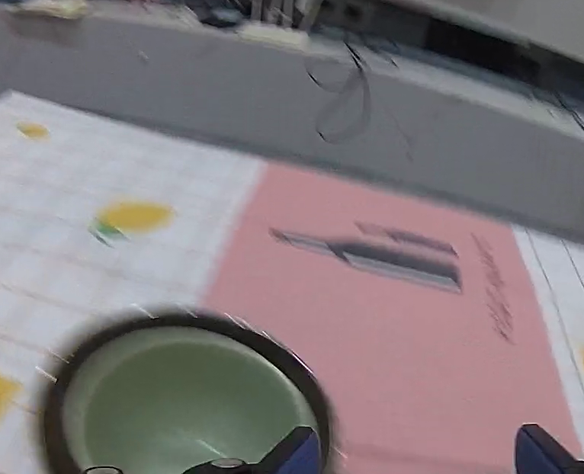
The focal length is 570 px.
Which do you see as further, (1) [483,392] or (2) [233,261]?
(2) [233,261]

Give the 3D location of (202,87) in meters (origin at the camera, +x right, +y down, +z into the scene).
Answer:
(-0.264, -0.423, 1.568)

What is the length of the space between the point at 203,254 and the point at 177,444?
0.235m

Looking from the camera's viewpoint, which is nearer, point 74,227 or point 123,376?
point 123,376

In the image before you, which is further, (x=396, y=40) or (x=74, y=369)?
(x=396, y=40)

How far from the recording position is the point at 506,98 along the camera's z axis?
5.164ft

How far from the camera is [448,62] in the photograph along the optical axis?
1690 millimetres

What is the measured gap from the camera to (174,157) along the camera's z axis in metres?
0.608

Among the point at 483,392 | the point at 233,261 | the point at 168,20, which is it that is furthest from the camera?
the point at 168,20

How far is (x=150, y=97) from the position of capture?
5.279 feet

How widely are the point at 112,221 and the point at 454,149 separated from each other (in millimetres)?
1237

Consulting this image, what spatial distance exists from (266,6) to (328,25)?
197 millimetres

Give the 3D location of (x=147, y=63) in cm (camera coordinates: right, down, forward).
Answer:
(-43.2, -50.0, 156.4)

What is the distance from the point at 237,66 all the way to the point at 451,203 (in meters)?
0.730

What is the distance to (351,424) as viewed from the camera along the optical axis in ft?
1.119

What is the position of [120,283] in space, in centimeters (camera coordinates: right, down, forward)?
(-13.2, 3.2, 41.9)

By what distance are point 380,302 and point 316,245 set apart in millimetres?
86

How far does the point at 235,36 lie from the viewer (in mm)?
1494

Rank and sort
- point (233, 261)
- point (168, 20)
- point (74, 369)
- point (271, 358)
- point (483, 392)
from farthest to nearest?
point (168, 20), point (233, 261), point (483, 392), point (271, 358), point (74, 369)

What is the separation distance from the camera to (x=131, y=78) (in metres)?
1.592

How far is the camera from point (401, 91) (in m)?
1.483

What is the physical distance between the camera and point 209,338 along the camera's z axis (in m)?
0.251

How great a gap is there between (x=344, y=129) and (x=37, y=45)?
0.997 m
